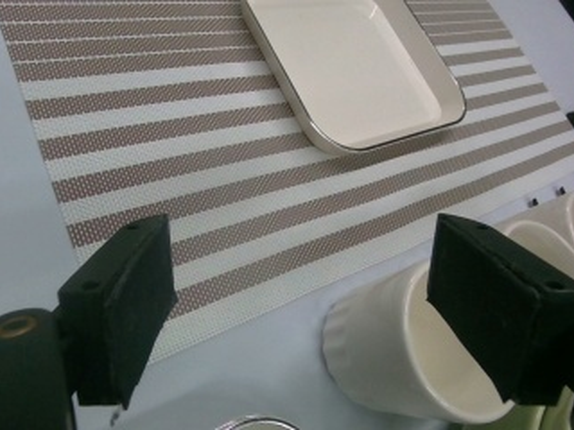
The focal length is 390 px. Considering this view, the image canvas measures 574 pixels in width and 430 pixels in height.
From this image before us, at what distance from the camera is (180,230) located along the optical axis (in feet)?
0.627

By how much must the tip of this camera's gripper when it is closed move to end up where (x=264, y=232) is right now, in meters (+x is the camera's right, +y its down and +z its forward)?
(-0.015, 0.002, 0.097)

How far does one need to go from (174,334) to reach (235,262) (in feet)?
0.150

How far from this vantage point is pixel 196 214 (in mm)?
198

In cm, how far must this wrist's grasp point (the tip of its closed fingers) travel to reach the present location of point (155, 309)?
4.5

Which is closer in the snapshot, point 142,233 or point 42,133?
point 142,233

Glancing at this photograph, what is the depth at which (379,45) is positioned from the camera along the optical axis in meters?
0.315

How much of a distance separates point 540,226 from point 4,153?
26.0 cm

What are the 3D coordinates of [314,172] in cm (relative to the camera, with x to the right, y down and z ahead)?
(1.7, -2.6, 24.1)

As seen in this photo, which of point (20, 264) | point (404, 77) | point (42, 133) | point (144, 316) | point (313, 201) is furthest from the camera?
point (404, 77)

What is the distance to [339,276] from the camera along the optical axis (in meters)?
0.221

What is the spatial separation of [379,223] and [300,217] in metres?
0.056

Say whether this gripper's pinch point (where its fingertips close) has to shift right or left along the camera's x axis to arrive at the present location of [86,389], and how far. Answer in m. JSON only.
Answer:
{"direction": "left", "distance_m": 0.038}

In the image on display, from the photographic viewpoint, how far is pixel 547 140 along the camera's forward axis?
373 millimetres

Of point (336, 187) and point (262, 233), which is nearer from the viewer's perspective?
point (262, 233)

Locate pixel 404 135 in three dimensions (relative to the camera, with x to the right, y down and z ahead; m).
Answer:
(0.076, -0.052, 0.259)

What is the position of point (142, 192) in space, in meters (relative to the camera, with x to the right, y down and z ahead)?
(-0.072, -0.011, 0.190)

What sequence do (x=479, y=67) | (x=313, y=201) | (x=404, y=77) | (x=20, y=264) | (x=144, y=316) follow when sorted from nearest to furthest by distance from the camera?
(x=144, y=316) < (x=20, y=264) < (x=313, y=201) < (x=404, y=77) < (x=479, y=67)

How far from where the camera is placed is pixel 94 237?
172 millimetres

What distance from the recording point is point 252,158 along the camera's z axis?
0.737 feet

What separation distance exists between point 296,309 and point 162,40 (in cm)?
17.5

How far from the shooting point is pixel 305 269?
0.213 meters

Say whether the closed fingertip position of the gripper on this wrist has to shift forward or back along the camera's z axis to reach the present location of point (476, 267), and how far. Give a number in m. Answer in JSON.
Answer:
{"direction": "back", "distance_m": 0.028}

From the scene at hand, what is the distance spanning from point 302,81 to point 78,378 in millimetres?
235

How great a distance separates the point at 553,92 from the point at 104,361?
48.8cm

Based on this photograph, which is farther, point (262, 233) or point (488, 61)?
point (488, 61)

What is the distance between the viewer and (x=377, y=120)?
0.919 ft
